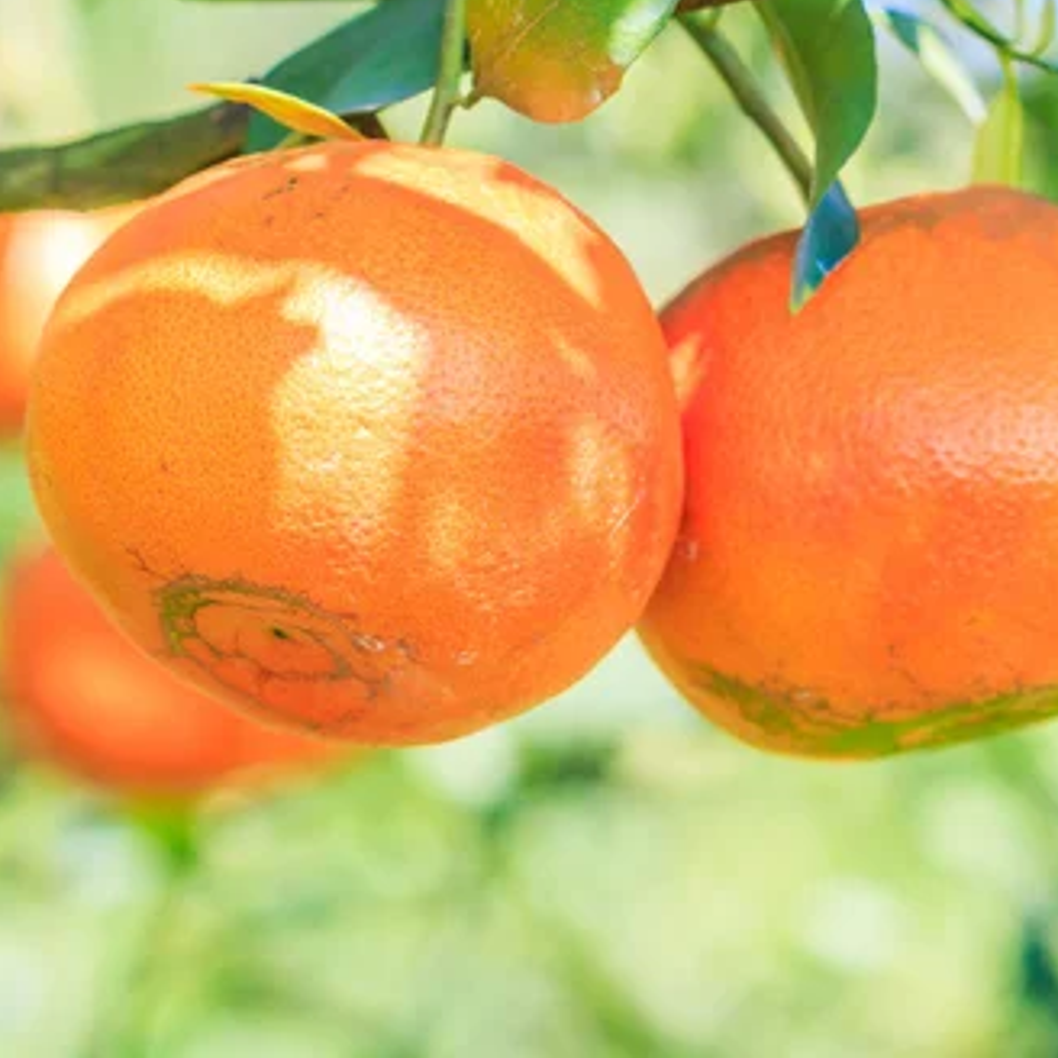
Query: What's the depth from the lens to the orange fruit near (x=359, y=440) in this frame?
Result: 372 mm
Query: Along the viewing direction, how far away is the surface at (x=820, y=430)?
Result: 416 mm
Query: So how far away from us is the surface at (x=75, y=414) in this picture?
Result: 384 mm
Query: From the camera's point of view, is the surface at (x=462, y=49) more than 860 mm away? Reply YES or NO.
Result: NO
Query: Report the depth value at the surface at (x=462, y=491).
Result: 377 mm
